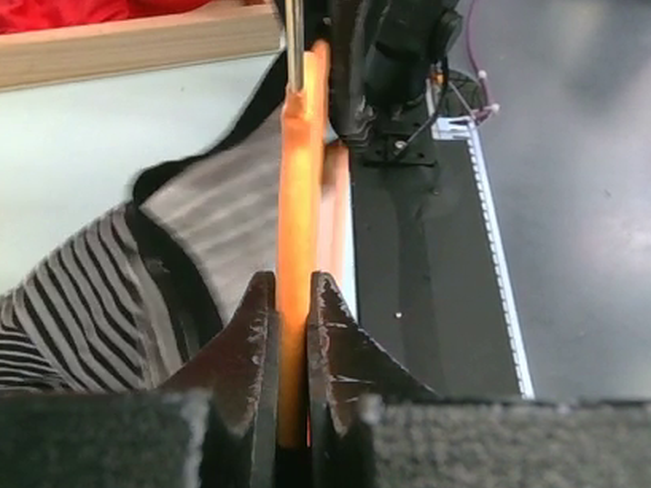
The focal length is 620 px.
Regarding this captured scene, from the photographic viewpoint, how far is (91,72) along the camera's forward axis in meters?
0.598

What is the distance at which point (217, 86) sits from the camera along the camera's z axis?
24.37 inches

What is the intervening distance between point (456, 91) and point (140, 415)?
65.3cm

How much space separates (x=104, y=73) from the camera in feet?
1.983

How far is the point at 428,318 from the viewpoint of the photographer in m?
0.500

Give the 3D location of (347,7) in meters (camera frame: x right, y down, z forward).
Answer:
(0.007, -0.080, 0.205)

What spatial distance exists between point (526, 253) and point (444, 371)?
0.464 feet

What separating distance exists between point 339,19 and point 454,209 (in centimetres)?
37.7

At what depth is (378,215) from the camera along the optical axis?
553mm

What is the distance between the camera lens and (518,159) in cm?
60.9

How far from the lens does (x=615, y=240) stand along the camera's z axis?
569 millimetres

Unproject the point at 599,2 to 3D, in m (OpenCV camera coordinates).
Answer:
(0.348, -0.308, 0.784)

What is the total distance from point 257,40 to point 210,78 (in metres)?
0.064

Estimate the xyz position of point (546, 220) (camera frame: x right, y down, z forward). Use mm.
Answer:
(201, -22, 572)

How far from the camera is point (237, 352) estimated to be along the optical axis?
96mm

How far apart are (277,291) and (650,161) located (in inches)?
24.32

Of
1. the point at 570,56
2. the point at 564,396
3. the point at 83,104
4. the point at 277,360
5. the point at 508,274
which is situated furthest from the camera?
the point at 570,56

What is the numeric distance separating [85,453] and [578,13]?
0.854 meters

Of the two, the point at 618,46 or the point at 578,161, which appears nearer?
the point at 578,161

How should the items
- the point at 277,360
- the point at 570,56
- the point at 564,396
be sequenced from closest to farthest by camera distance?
the point at 277,360 < the point at 564,396 < the point at 570,56

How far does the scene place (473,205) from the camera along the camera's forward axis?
0.569 meters

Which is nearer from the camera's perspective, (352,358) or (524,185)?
(352,358)
